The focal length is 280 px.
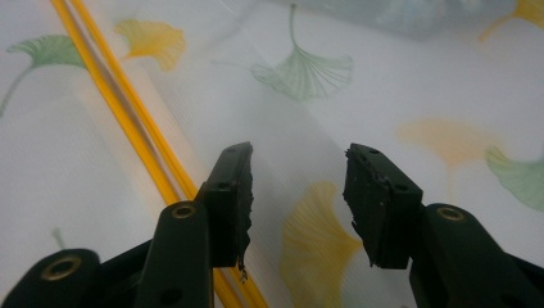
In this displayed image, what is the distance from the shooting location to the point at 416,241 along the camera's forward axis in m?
0.071

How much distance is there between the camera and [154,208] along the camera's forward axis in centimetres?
12.2

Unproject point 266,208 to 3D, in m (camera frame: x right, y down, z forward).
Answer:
(-0.002, 0.024, 0.124)

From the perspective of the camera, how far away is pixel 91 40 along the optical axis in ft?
0.548

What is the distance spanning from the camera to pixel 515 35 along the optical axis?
7.49 inches

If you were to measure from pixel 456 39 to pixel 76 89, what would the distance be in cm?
23.4

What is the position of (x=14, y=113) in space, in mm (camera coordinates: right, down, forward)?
(-130, -20, 140)

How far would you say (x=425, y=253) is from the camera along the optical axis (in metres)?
0.066

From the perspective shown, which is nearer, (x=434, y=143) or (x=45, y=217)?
(x=45, y=217)

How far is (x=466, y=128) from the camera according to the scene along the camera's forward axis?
15.1cm

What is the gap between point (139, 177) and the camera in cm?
12.8

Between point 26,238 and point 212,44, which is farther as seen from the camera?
point 212,44

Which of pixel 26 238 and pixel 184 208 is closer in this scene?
pixel 184 208

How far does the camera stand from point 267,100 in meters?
0.152

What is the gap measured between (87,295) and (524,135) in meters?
0.202

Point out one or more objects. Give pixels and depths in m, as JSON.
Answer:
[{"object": "zipper", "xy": [128, 121], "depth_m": 0.141}]

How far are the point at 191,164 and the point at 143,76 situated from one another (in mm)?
64

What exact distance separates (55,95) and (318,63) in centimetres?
14.6
